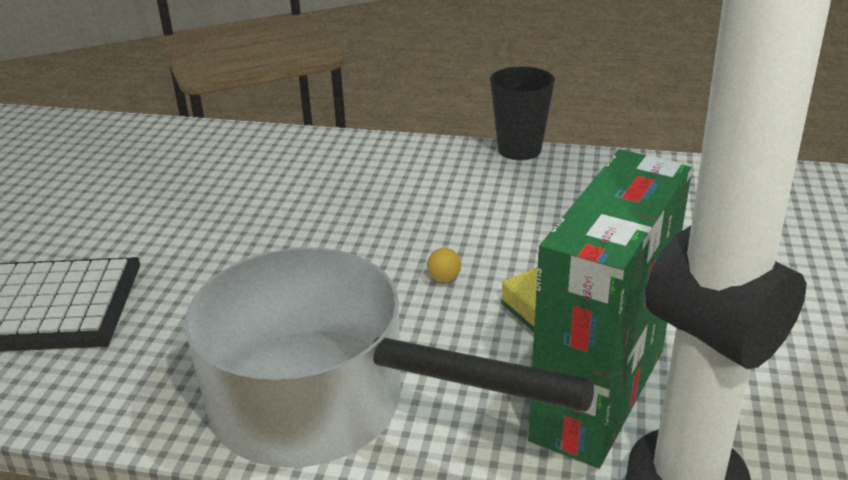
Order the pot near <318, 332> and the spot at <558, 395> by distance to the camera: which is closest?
The spot at <558, 395>
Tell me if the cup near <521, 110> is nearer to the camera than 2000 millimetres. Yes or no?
Yes
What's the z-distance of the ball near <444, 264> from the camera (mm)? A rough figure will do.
Roughly 871 millimetres
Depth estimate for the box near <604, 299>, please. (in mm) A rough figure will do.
Roughly 600 millimetres
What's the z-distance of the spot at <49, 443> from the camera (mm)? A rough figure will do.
Roughly 724 millimetres
